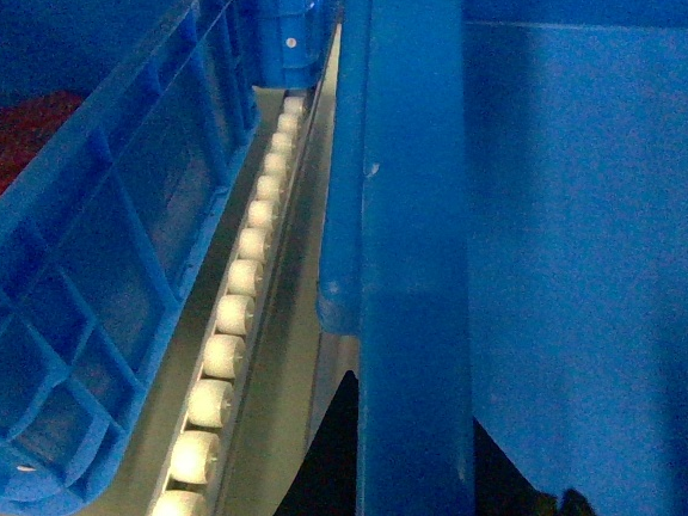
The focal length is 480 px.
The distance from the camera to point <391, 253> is 6.7 cm.
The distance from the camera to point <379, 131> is 7.4 cm.
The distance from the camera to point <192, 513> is 27.0 cm.
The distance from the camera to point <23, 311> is 19.1 cm.
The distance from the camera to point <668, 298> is 22.9 cm.
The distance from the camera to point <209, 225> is 39.2 cm.
